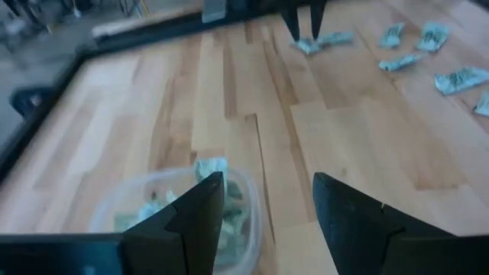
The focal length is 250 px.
**Is the part of the container located at (x=133, y=192) lost if only the right half of the frame is kept?**
yes

**Compared with panning right, does panning the camera left carry less or more chance of the pale green sachet located at (x=469, y=76) blocking the middle of the view?**
less

